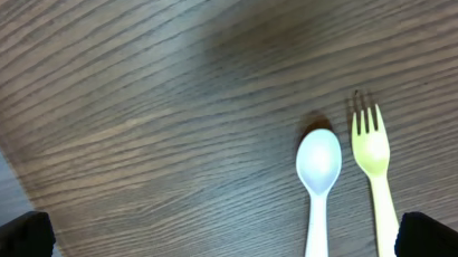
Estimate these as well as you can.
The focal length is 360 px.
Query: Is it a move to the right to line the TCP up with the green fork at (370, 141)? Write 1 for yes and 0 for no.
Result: 1
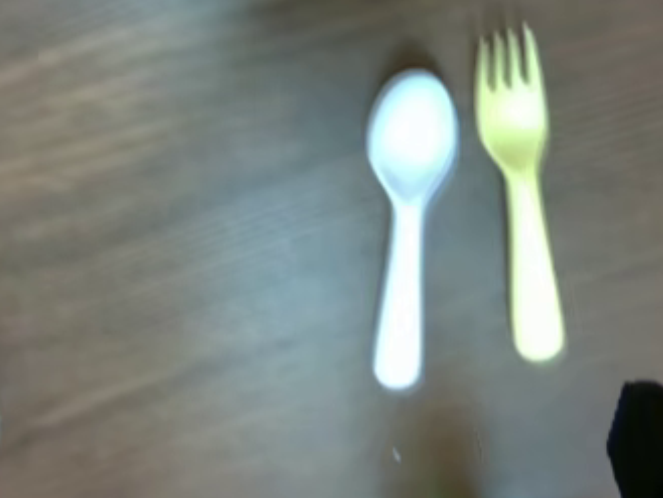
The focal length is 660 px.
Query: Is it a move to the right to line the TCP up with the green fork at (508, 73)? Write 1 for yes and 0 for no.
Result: 1
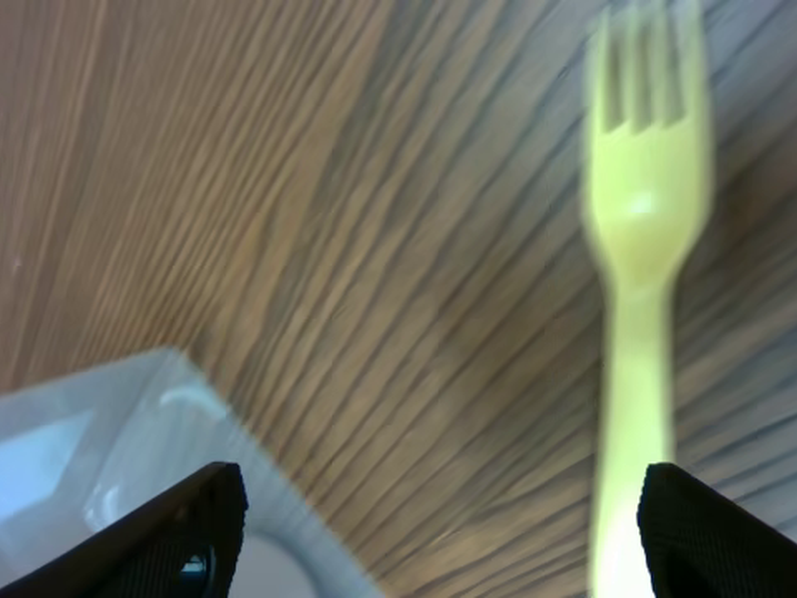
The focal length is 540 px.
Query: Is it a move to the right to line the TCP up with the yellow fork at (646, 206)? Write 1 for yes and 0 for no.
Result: 1
